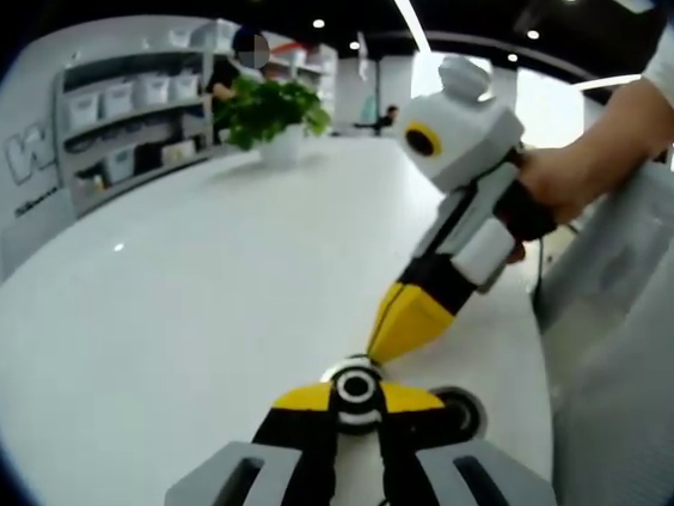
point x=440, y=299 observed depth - 4.5 in.
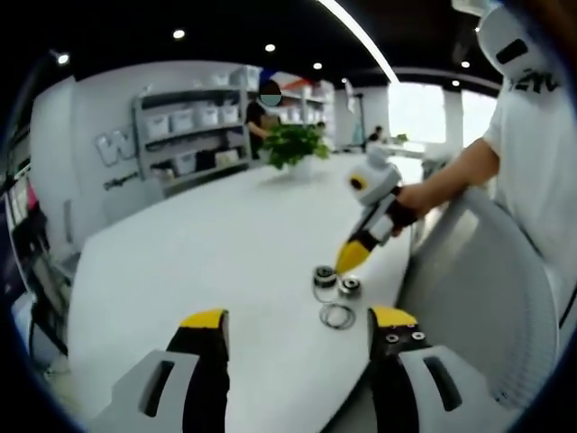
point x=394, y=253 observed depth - 14.7 in.
